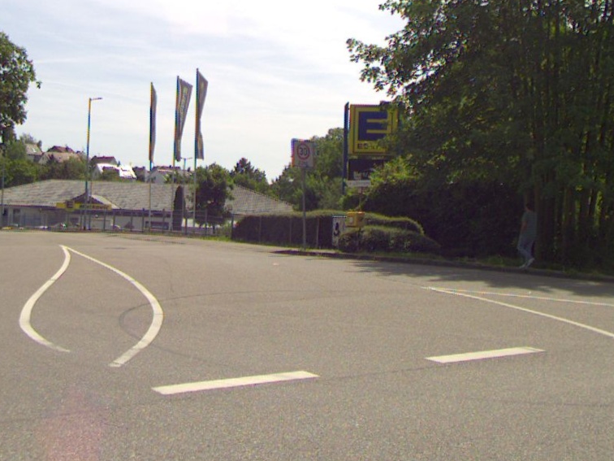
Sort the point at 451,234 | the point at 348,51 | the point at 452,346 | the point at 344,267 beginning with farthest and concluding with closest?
the point at 451,234 → the point at 348,51 → the point at 344,267 → the point at 452,346

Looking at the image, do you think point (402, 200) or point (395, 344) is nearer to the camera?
point (395, 344)

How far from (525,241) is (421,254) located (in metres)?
4.07

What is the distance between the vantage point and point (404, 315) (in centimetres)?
1092

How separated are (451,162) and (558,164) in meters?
5.24

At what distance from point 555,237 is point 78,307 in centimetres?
1860

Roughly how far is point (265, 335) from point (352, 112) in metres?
31.4

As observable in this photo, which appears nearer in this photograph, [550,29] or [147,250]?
[147,250]

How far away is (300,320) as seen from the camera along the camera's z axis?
393 inches

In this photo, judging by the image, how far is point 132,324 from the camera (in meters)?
9.05

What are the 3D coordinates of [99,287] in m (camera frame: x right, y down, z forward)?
(-3.33, 0.88, 12.51)

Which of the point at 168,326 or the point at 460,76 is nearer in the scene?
the point at 168,326

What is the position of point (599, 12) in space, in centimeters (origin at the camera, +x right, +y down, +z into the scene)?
(791, -580, 2353)

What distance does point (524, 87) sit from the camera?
27.5 m

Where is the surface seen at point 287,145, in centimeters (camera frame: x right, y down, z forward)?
(-66, -266, 2603)

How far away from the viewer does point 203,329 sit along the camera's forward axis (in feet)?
29.6

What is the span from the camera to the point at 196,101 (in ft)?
129

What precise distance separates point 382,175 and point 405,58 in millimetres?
11082

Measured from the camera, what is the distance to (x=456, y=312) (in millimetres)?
11486

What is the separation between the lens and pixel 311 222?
30.1 m

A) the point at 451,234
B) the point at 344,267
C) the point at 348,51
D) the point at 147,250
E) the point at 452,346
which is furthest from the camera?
the point at 451,234

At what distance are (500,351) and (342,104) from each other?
31.6 metres

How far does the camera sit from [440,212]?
33170mm
